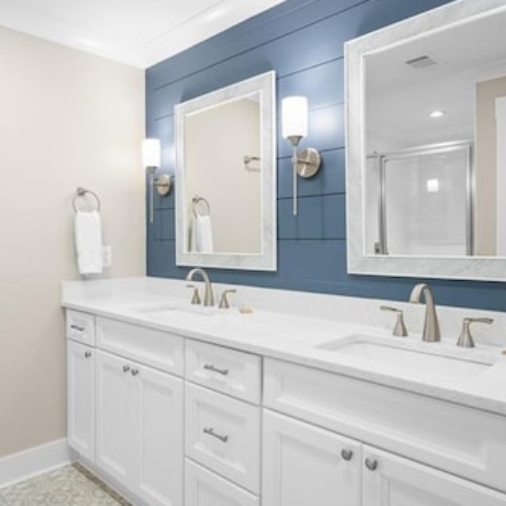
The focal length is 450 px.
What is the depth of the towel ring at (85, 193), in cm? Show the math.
Endpoints: (72, 203), (101, 203)
Physical span ≈ 16.8 cm
Span in the image = 101 - 72 = 29 px
Depth = focal length · physical span / span in the image = 450 · 16.8 / 29 = 260.7 cm
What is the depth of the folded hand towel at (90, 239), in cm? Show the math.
Endpoints: (86, 211), (91, 275)
Physical span ≈ 36.9 cm
Span in the image = √((91 - 86)² + (275 - 211)²) = 64 px
Depth = focal length · physical span / span in the image = 450 · 36.9 / 64 = 259.5 cm
